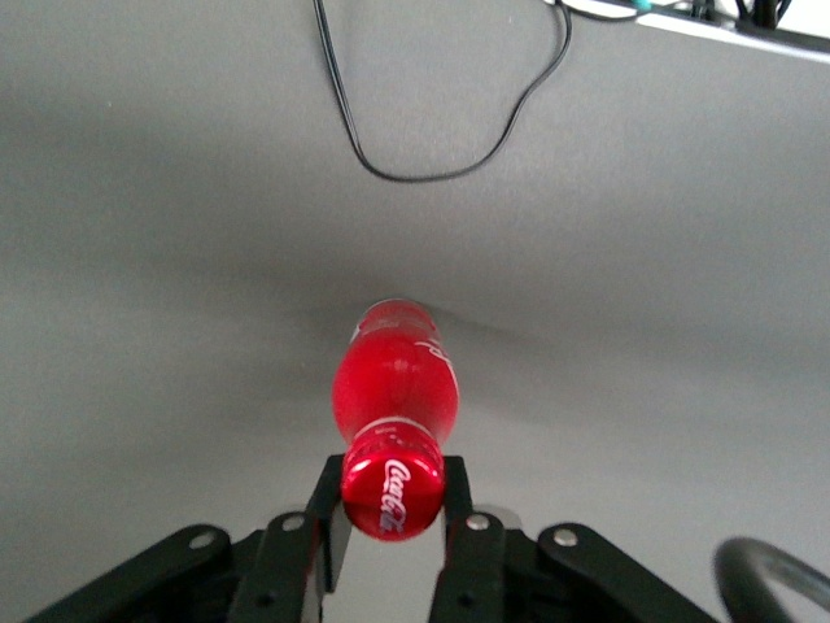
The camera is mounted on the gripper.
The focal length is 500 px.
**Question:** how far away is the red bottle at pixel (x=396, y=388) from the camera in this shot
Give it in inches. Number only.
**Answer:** 6.5

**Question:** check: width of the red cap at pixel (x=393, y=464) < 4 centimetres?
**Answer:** Yes

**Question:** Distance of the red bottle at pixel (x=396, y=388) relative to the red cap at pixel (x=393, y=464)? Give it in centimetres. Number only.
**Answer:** 4.4

